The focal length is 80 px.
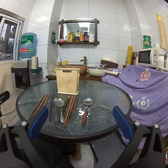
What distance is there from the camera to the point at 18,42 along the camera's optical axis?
0.836 metres

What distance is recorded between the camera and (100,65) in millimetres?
1157

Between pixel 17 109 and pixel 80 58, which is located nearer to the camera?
pixel 17 109

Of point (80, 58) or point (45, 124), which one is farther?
point (80, 58)

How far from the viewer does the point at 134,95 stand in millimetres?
707

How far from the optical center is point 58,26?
1217 millimetres

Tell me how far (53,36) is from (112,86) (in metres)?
1.161

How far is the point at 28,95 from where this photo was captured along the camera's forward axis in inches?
16.73

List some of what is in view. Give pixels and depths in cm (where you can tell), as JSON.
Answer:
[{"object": "clear plastic spoon", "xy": [55, 103]}, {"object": "cream utensil holder", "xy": [68, 80], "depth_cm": 46.5}, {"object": "round glass table", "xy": [112, 93]}, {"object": "wooden-handled spoon", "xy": [87, 104], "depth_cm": 36.8}]

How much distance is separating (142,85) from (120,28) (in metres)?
1.264

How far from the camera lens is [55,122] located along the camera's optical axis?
242 millimetres

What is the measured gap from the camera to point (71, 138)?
18.5 cm

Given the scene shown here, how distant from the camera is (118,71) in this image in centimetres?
99.0

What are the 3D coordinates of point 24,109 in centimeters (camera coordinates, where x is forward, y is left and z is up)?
(27.6, 27.4, -11.9)

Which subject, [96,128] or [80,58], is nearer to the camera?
[96,128]

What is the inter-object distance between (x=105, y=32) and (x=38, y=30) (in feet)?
3.938

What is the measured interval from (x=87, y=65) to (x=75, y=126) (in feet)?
4.306

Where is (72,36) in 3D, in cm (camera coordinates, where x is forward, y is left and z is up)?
(124.0, 20.1, 84.7)
